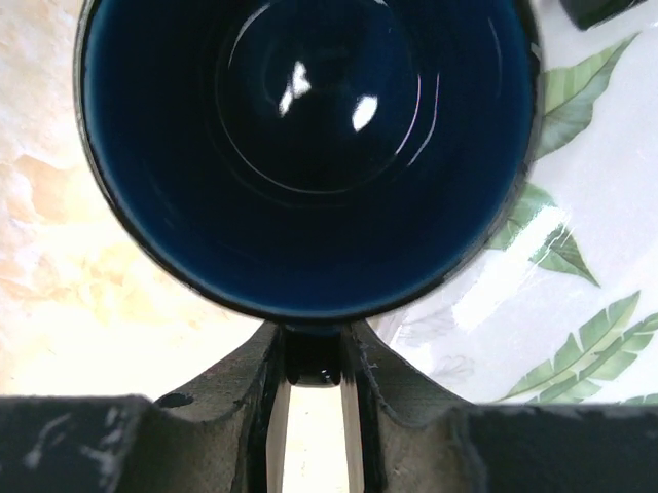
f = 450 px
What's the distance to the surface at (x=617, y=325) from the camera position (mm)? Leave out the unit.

180

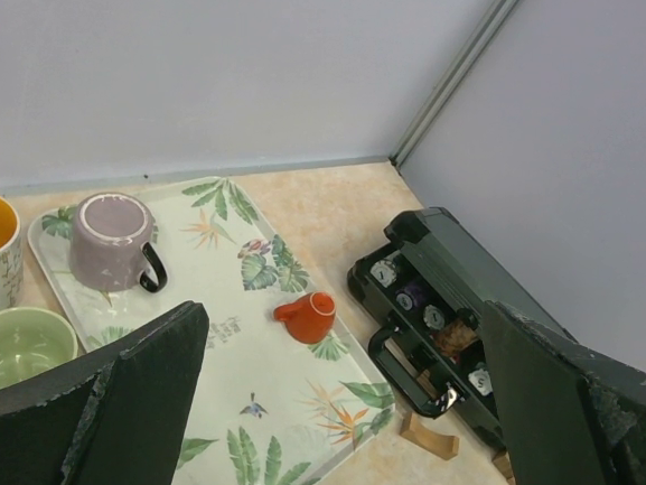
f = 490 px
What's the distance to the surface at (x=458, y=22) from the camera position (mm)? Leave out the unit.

826

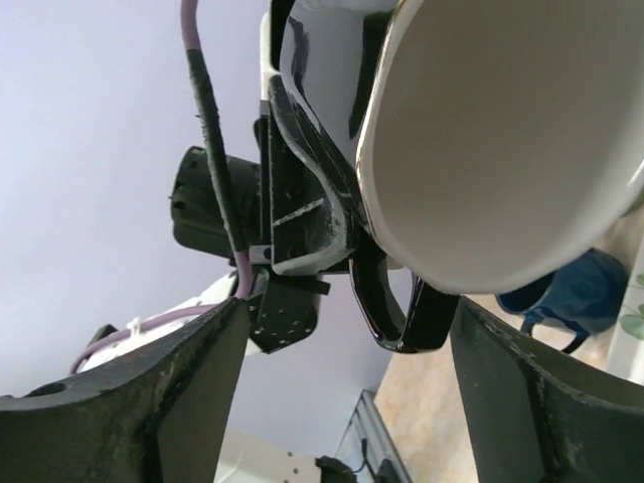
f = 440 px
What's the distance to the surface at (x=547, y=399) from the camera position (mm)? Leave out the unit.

72

